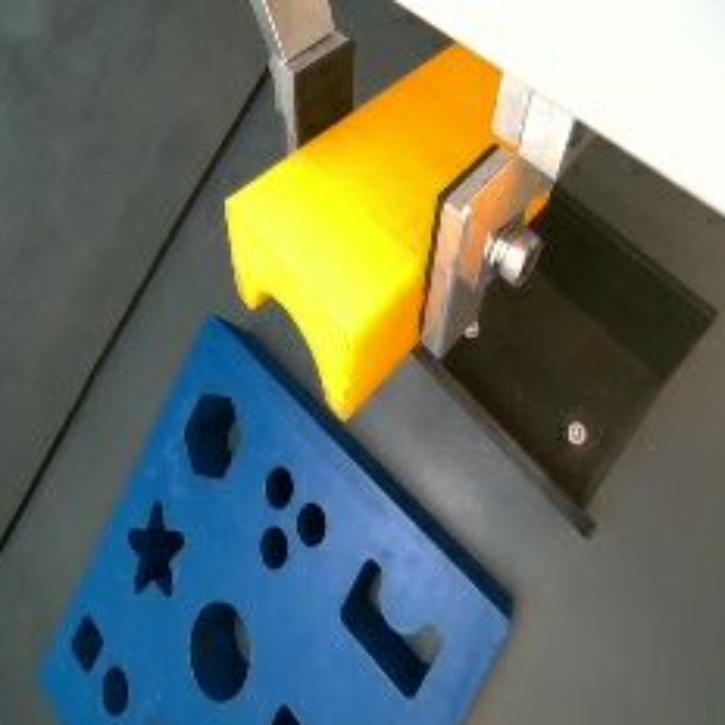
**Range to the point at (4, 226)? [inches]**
The depth is 13.9 inches.

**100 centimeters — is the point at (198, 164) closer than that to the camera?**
yes

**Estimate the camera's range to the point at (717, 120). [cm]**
Roughly 6.1 centimeters.

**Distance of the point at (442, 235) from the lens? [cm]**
I'd estimate 11.3 centimeters.

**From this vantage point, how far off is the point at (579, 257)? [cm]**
Maybe 27.8 centimeters.

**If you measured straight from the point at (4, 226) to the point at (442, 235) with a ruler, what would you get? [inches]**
14.9 inches

